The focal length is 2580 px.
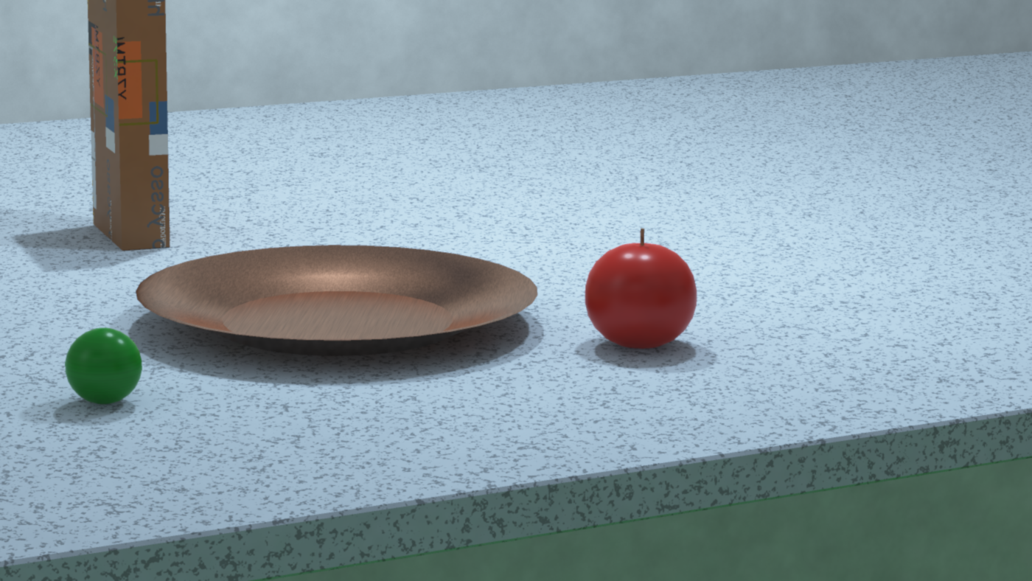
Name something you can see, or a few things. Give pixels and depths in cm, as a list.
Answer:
- ball (103,366): 142.6 cm

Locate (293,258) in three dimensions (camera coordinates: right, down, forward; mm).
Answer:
(-149, -21, 1727)

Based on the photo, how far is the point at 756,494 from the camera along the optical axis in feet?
4.553

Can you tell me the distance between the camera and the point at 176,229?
1893 mm

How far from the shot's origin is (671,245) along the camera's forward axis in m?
1.865

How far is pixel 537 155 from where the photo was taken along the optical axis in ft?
7.197

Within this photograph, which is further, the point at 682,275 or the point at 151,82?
the point at 151,82

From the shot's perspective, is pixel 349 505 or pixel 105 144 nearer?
pixel 349 505

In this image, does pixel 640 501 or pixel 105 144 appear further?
pixel 105 144

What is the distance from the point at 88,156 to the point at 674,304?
0.770m

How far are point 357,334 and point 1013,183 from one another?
2.393 feet

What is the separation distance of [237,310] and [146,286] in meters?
0.061

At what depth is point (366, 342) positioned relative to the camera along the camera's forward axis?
151.7 centimetres

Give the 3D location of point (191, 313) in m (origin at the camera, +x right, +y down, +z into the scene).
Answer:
(-0.203, 0.014, 1.610)

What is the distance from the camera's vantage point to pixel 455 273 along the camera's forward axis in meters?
1.701

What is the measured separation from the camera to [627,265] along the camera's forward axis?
1.555m

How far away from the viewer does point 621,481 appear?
1345 mm

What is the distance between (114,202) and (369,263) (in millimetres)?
219
